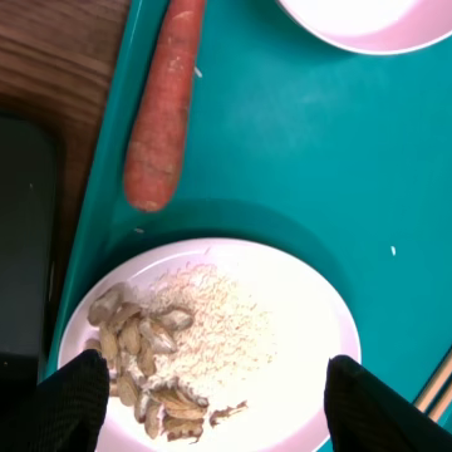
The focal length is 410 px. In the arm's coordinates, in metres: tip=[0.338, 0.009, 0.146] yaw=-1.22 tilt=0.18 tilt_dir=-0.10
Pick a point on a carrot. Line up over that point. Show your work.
Carrot: pixel (155, 161)
Spot straight below the gripper: (196, 210)
Error right in the picture ≈ -0.021 m
Error up in the picture ≈ 0.032 m
Picture right, in the arm's axes = (cos(yaw), sin(yaw)) = (cos(-1.22), sin(-1.22)) = (0.344, -0.939)
Picture up, in the arm's axes = (-sin(yaw), cos(yaw)) = (0.939, 0.344)
Move = error right * picture right + error up * picture up = -0.021 * (0.344, -0.939) + 0.032 * (0.939, 0.344) = (0.023, 0.031) m
Goal = tip + move = (0.338, 0.009) + (0.023, 0.031) = (0.361, 0.040) m
Length of the move = sqrt(0.023^2 + 0.031^2) = 0.039 m
Lined up to begin with (within 0.02 m)? 0.039 >= 0.02, so no
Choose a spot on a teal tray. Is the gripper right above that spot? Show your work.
Teal tray: pixel (363, 155)
Spot straight below the gripper: (196, 210)
Error right in the picture ≈ 0.096 m
Error up in the picture ≈ 0.033 m
Picture right, in the arm's axes = (cos(yaw), sin(yaw)) = (cos(-1.22), sin(-1.22)) = (0.344, -0.939)
Picture up, in the arm's axes = (-sin(yaw), cos(yaw)) = (0.939, 0.344)
Move = error right * picture right + error up * picture up = 0.096 * (0.344, -0.939) + 0.033 * (0.939, 0.344) = (0.064, -0.079) m
Goal = tip + move = (0.338, 0.009) + (0.064, -0.079) = (0.402, -0.070) m
Length of the move = sqrt(0.064^2 + (-0.079)^2) = 0.102 m
Lined up (within 0.02 m)? 0.102 >= 0.02, so no
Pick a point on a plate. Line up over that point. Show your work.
Plate: pixel (283, 425)
Spot straight below the gripper: (196, 210)
Error right in the picture ≈ 0.060 m
Error up in the picture ≈ -0.154 m
Picture right, in the arm's axes = (cos(yaw), sin(yaw)) = (cos(-1.22), sin(-1.22)) = (0.344, -0.939)
Picture up, in the arm's axes = (-sin(yaw), cos(yaw)) = (0.939, 0.344)
Move = error right * picture right + error up * picture up = 0.060 * (0.344, -0.939) + (-0.154) * (0.939, 0.344) = (-0.124, -0.109) m
Goal = tip + move = (0.338, 0.009) + (-0.124, -0.109) = (0.214, -0.100) m
Length of the move = sqrt((-0.124)^2 + (-0.109)^2) = 0.165 m
Lined up to begin with (within 0.02 m)? 0.165 >= 0.02, so no
